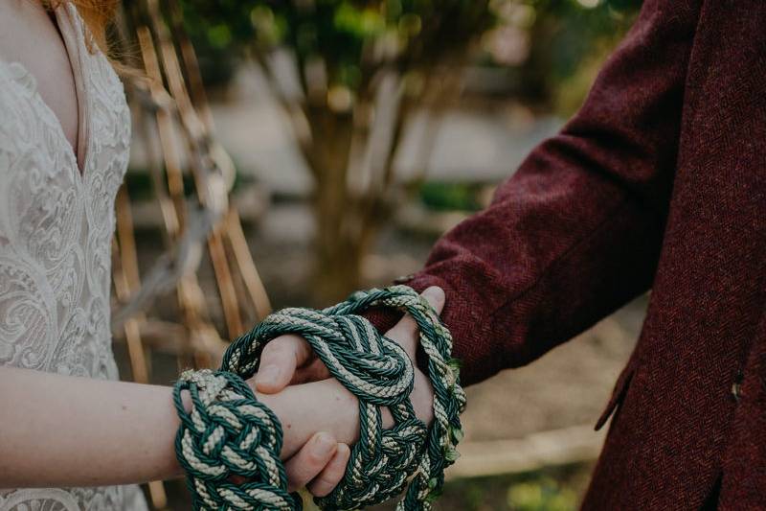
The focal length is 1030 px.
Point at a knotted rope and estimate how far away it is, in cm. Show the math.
Location: (371, 389)
Endpoints: (179, 435), (458, 383)
Size in pixels = sqrt((458 - 179)^2 + (435 - 383)^2) = 284 px
Physical size: about 23.0 cm
Depth = focal length * physical size / size in pixels = 1030 * 23.0 / 284 = 83.4 cm
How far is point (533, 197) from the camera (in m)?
0.958
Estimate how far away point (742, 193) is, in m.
0.797
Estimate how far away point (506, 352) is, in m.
0.938
